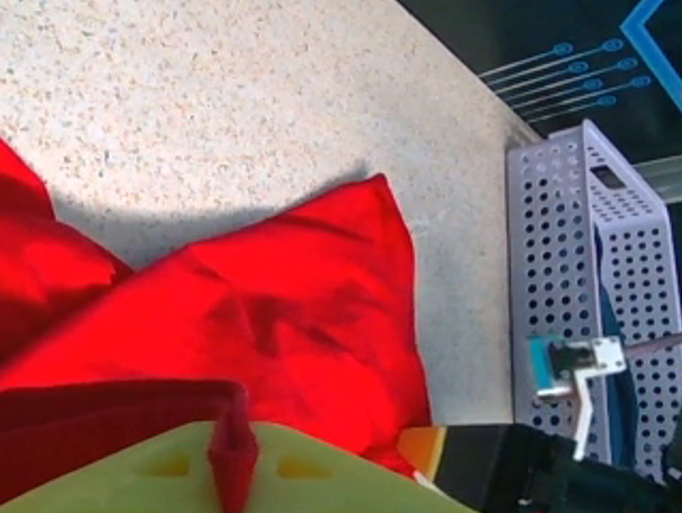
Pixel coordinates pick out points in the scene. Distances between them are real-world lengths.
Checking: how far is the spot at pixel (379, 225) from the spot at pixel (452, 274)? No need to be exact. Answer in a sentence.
I'd say 0.14 m.
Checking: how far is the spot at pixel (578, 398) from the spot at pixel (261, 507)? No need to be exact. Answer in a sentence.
I'd say 0.49 m.
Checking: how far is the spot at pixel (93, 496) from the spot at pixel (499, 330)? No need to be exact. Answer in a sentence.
I'd say 0.72 m.
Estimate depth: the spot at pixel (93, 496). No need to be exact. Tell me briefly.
Maybe 0.07 m.
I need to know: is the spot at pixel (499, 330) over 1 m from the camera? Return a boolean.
False
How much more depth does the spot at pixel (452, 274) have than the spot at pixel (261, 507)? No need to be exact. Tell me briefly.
0.65 m, approximately.
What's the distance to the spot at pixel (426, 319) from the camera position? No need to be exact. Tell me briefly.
Around 0.67 m.
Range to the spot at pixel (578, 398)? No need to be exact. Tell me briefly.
0.54 m from the camera.
